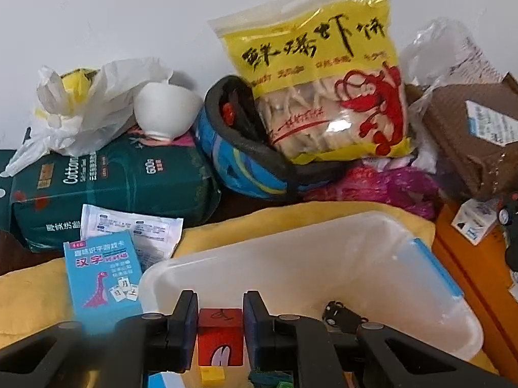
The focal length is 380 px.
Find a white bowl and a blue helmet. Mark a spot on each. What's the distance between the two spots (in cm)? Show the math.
White bowl: at (167, 108), depth ~ 49.0 cm
Blue helmet: at (246, 153), depth ~ 48.4 cm
Gap in the image plane ~ 12.2 cm
Depth gap = 49.0 - 48.4 = 0.6 cm
Distance = sqrt(gap in the image plane**2 + depth gap**2) = sqrt(12.2**2 + 0.6**2) = 12.2 cm
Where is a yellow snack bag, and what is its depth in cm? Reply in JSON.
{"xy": [322, 77], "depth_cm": 49.2}
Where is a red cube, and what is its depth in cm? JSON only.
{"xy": [220, 340], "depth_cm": 13.2}
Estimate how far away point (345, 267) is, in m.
0.418
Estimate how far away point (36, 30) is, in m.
0.463
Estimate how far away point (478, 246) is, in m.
0.422
